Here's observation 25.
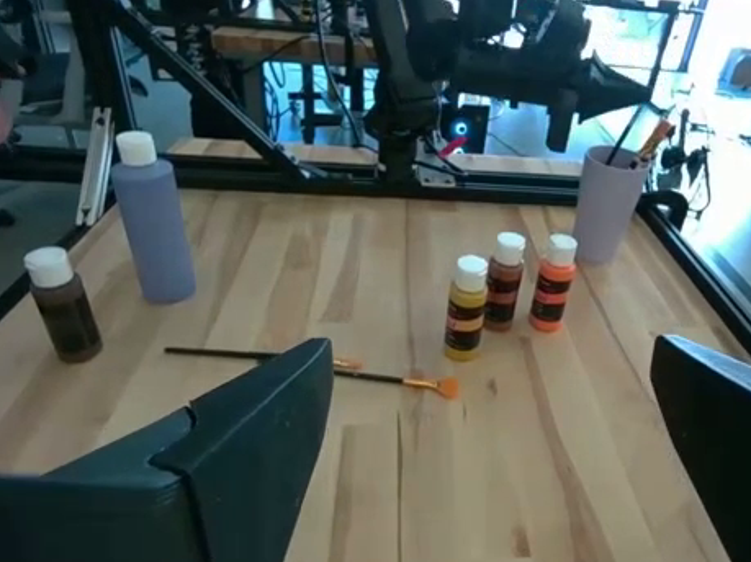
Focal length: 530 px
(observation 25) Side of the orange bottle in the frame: right.
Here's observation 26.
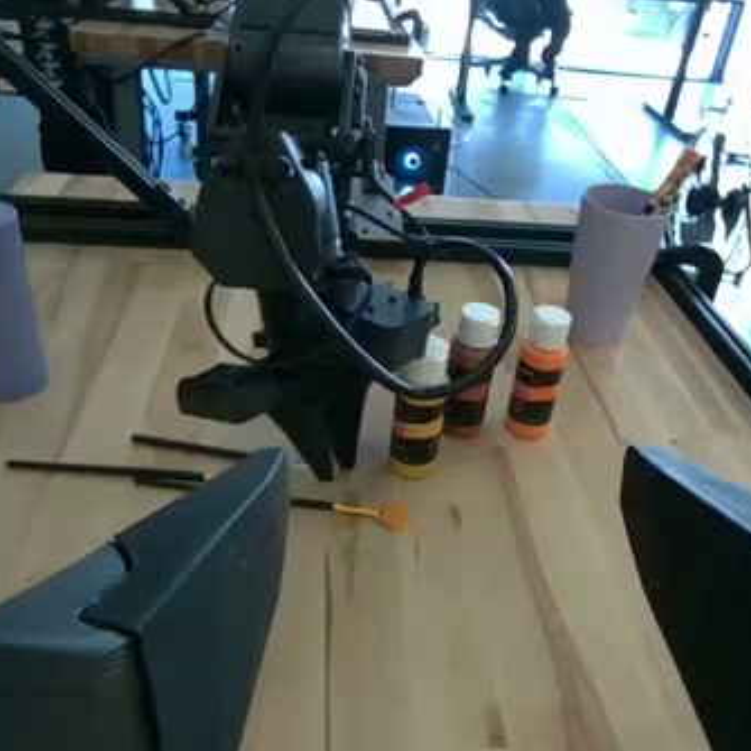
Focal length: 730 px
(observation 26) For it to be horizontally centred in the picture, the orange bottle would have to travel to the left.
